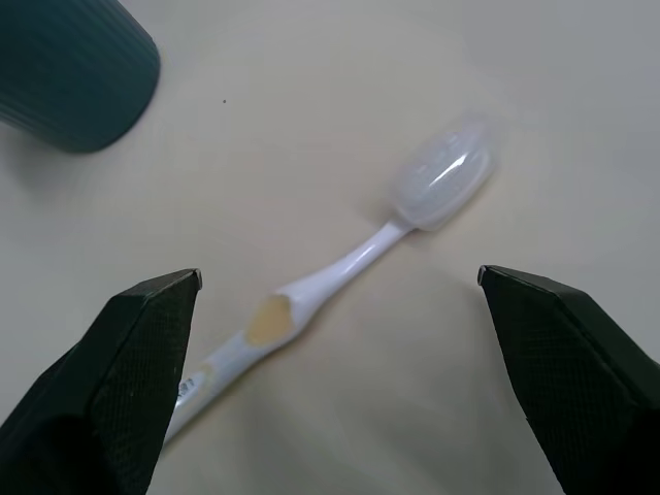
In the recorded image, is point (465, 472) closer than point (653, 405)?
No

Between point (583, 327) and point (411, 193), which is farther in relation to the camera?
point (411, 193)

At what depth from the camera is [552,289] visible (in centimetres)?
7.5

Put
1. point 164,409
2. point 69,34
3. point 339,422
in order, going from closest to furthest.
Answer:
point 164,409 < point 339,422 < point 69,34

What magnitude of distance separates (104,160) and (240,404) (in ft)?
0.475

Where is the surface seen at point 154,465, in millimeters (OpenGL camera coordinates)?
(-30, -39, -72)

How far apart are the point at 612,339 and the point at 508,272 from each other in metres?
0.028

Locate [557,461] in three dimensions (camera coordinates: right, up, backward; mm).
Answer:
(41, -37, -70)

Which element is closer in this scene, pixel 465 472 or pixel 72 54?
pixel 465 472

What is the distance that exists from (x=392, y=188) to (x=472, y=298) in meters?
0.042

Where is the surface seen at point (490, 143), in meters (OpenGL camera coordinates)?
(0.049, 0.030, -0.119)

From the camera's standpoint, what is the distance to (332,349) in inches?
4.65

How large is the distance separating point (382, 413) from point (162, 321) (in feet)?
0.198

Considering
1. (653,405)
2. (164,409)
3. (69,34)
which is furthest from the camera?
(69,34)

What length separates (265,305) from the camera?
12.5cm

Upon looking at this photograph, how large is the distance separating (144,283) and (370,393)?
2.50 inches

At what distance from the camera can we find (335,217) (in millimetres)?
133

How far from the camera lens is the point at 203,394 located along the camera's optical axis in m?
0.122

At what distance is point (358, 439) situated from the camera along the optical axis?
104 mm

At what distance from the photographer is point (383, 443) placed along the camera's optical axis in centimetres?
10.1

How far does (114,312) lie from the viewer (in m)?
0.068

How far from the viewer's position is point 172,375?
0.082 m

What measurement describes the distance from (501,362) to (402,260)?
39 mm
